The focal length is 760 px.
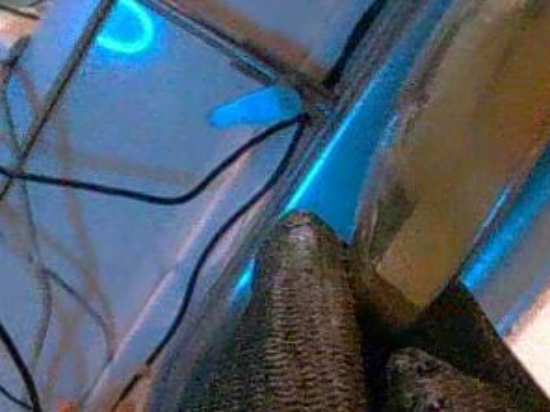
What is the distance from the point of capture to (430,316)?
0.076 metres

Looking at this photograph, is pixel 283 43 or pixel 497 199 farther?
pixel 283 43

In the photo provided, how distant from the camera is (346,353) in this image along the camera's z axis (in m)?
0.069

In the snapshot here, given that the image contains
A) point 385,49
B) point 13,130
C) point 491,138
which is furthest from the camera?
point 13,130

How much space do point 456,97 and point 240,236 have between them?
55.6 cm

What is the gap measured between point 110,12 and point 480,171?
555mm

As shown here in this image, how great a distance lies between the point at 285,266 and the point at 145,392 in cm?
55.0

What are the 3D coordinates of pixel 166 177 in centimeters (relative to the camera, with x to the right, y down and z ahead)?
(-9.2, -2.5, 63.5)

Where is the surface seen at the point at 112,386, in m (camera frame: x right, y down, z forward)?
(-0.149, 0.165, 0.688)

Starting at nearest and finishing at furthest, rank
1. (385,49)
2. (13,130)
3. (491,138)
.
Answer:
1. (491,138)
2. (385,49)
3. (13,130)

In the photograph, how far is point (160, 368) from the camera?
614 mm

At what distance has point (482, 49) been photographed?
2.81 inches

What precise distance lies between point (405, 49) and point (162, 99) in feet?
0.696

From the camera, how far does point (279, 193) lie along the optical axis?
1.893 feet

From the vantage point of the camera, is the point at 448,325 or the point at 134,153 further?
the point at 134,153

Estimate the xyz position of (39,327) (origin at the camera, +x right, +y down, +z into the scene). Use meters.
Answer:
(-0.211, 0.109, 0.676)

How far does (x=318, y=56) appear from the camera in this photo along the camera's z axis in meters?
0.597

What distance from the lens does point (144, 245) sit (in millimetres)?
659

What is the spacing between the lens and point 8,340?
2.000ft

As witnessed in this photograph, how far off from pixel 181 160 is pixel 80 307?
0.554 ft

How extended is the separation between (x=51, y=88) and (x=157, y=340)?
23.8 cm

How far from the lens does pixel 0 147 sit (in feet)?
2.009
